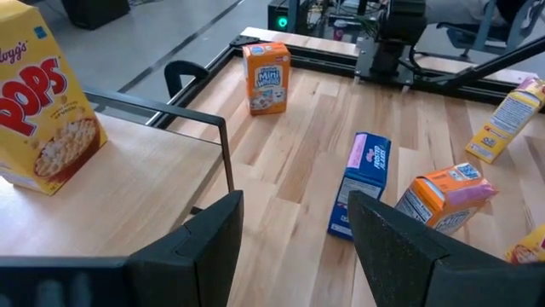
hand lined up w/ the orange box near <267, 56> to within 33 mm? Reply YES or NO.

NO

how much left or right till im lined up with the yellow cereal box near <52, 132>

Compared with the fingertips, the yellow cereal box near <52, 132> sits off to the side by 182 mm to the left.

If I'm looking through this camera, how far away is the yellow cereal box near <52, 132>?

The photo places the yellow cereal box near <52, 132> at a depth of 211 mm.

